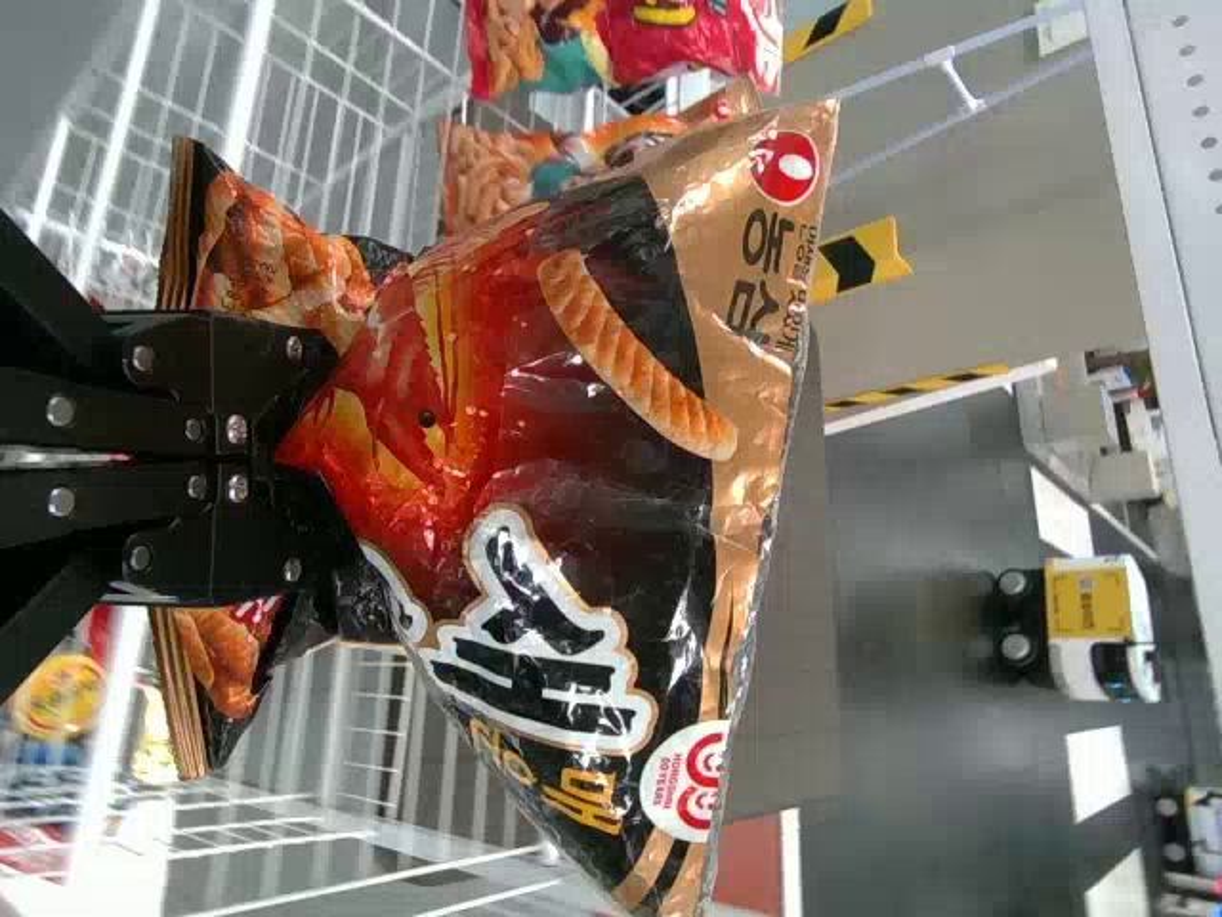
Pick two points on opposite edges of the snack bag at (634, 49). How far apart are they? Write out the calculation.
Real span ≈ 21.1 cm
Endpoints: (468, 49), (779, 49)
Span in the image = 779 − 468 = 311 px
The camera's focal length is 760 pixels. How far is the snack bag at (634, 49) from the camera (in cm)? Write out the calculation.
Depth = focal length × real span ÷ span in the image = 760 × 21.1 ÷ 311 = 51.6 cm
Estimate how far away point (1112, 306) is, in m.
1.71
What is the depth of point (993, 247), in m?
1.51
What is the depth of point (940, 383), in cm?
218.9
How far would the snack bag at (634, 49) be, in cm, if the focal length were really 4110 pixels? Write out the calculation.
Depth = focal length × real span ÷ span in the image = 4110 × 21.1 ÷ 311 = 278.8 cm
